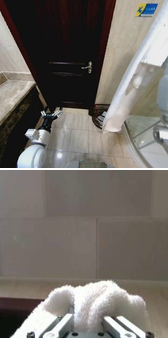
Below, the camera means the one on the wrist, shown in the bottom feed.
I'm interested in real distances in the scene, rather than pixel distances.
Operator: What distance is there between the spot at (159, 210) and the spot at (10, 328)?
Robot: approximately 34.2 inches
Operator: Are the camera and the spot at (159, 210) less than 22 inches apart? (yes/no)
Robot: no
Operator: Length of the straight line joining the spot at (10, 243) and the spot at (25, 188)?
Robot: approximately 10.8 inches
Operator: i need the depth for the spot at (7, 273)
Robot: approximately 43.9 inches
Operator: Of the two, the spot at (10, 243) and the spot at (10, 328), which is closest to the camera?
Robot: the spot at (10, 328)
Operator: What's the camera's distance to the spot at (82, 186)?
Robot: approximately 37.5 inches
Operator: Find the depth of the spot at (8, 186).
Robot: approximately 38.9 inches
Operator: Where along the depth axis is the spot at (25, 188), counting from the camera?
Robot: approximately 38.7 inches
